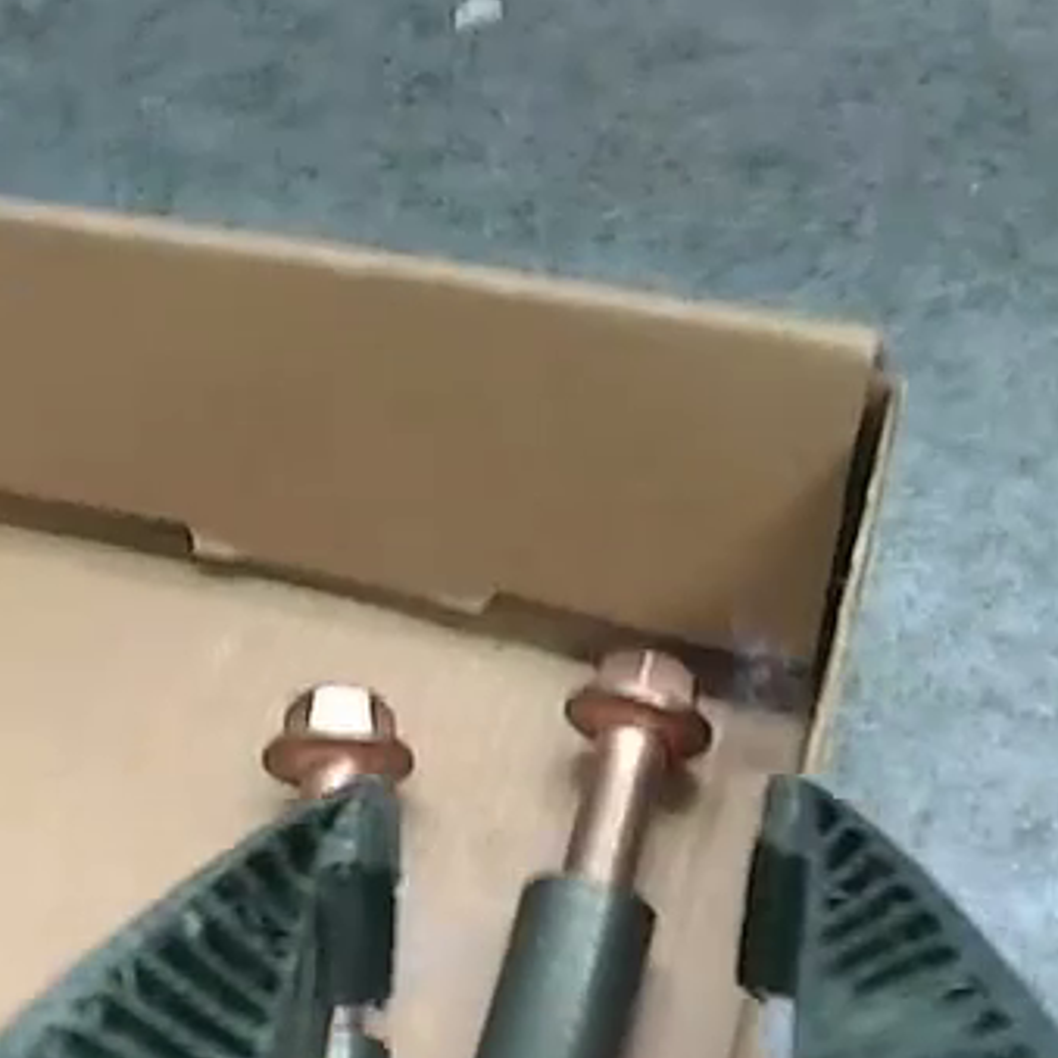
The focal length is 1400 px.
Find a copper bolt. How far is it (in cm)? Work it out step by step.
Location: (341, 734)
Opposite edges: (264, 754), (394, 723)
Size in the image = sqrt((394 - 264)^2 + (754 - 723)^2) = 134 px
Physical size ≈ 1.8 cm
Distance from the camera = focal length * physical size / size in the image = 1400 * 1.8 / 134 = 18.8 cm
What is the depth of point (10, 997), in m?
0.190
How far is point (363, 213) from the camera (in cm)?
27.3
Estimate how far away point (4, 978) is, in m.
0.192
